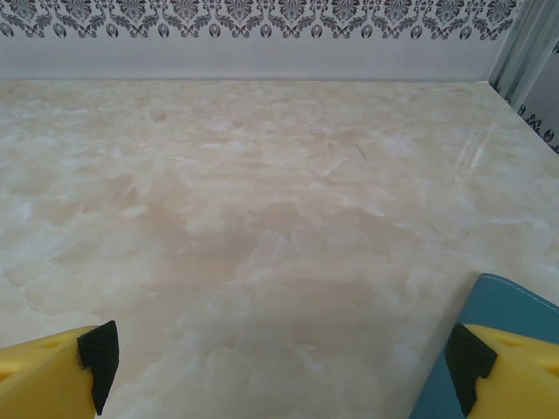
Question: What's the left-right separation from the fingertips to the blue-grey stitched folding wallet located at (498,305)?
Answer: Right 0.126 meters

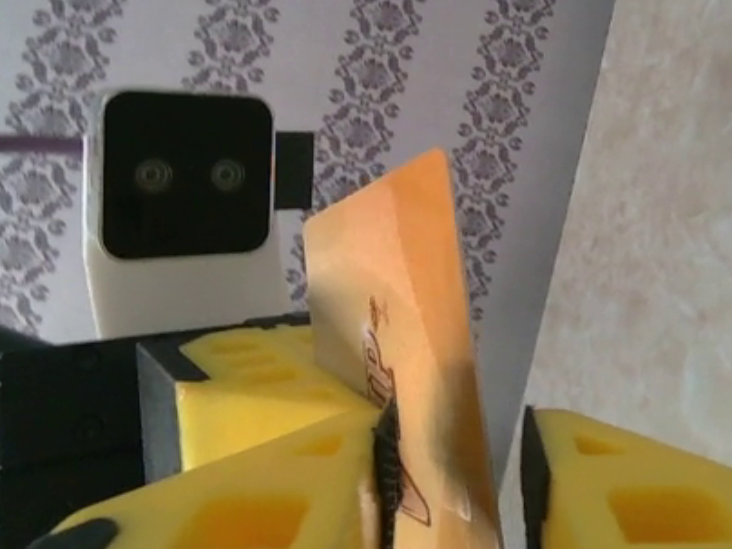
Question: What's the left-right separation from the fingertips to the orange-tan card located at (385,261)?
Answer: Left 0.011 meters

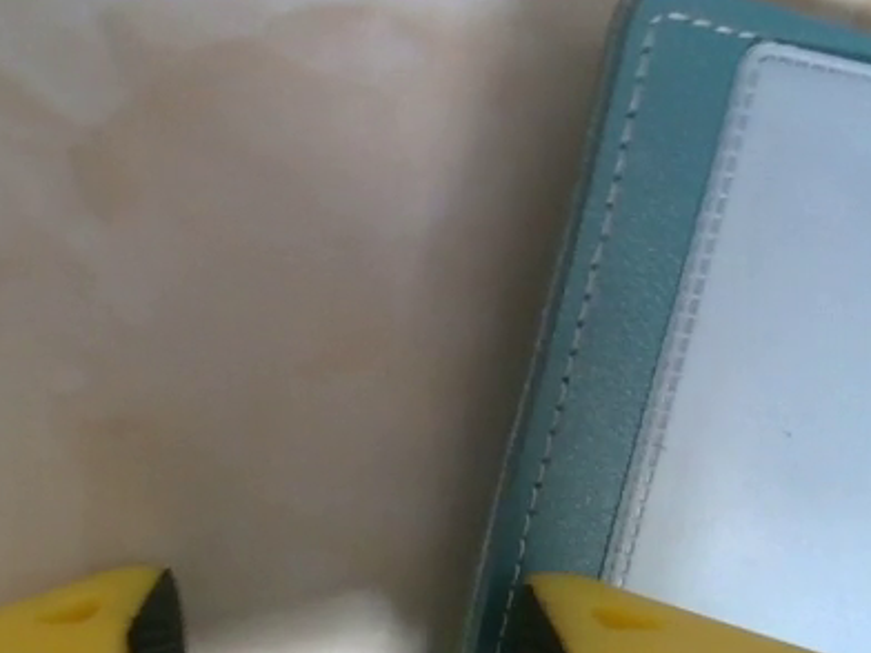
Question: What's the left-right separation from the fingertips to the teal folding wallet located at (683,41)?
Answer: Right 0.031 meters

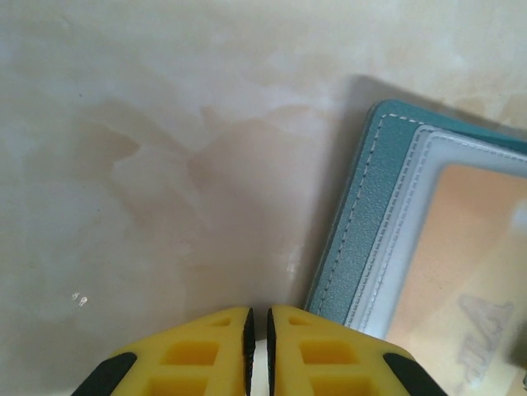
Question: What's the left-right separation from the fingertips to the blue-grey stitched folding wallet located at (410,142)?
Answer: Right 0.038 meters

